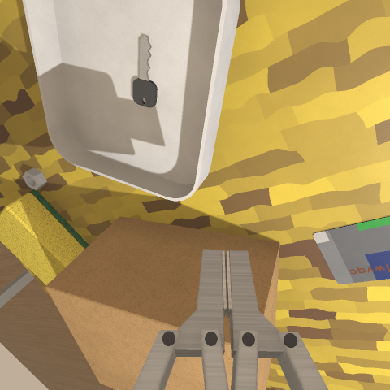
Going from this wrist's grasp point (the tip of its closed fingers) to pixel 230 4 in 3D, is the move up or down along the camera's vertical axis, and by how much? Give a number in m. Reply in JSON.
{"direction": "up", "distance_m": 0.124}

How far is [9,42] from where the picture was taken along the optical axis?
8.94 inches

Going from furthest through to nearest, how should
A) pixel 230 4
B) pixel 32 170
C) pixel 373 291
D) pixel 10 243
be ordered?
pixel 10 243
pixel 32 170
pixel 373 291
pixel 230 4

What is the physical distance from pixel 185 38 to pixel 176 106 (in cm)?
4.3

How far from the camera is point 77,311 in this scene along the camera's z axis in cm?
21.2

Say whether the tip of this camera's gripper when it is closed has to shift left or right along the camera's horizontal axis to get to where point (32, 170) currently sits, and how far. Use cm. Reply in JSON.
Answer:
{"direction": "left", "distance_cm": 18.3}

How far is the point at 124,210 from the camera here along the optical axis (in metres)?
0.278

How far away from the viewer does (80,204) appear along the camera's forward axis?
301 mm

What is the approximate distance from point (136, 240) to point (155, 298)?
0.231ft

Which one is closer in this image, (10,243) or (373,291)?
(373,291)

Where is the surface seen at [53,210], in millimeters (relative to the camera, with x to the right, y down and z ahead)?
(-161, 18, 322)

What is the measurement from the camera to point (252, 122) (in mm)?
182

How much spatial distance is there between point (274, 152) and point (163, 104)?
86 millimetres

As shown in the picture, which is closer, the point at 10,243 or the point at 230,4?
the point at 230,4

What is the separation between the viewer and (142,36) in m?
0.179

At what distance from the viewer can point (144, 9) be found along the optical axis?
0.170 metres

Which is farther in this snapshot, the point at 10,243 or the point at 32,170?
the point at 10,243

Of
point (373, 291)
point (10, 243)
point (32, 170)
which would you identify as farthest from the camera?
point (10, 243)

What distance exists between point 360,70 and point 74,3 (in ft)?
0.603

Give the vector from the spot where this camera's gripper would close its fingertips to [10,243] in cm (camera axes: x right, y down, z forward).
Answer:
(-22.7, 2.7, 20.0)

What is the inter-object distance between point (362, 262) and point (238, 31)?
182 mm

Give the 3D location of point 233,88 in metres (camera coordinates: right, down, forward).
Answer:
(0.025, -0.068, 0.176)

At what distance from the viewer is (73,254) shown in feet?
1.040

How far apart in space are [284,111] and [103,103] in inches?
5.38

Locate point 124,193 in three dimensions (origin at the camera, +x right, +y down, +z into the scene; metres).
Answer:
(-0.067, -0.001, 0.266)

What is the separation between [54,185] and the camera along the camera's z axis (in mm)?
301

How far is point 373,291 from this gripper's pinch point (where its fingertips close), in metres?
0.160
